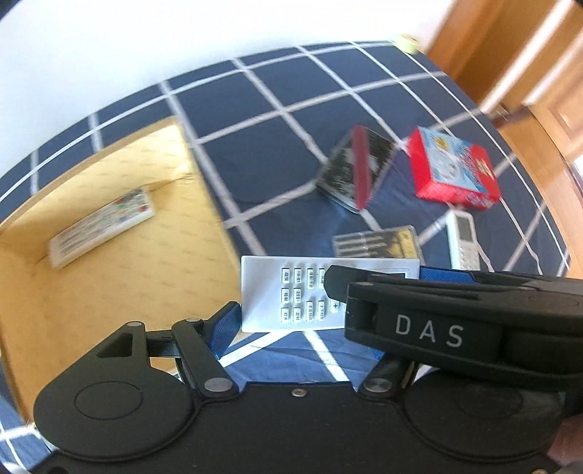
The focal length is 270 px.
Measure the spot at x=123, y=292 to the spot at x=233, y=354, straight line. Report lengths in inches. 6.1
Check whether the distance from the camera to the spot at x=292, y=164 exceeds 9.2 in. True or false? true
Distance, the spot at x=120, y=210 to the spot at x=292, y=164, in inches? 9.7
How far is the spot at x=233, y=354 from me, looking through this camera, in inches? 11.2
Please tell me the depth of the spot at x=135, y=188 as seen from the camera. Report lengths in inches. 12.2
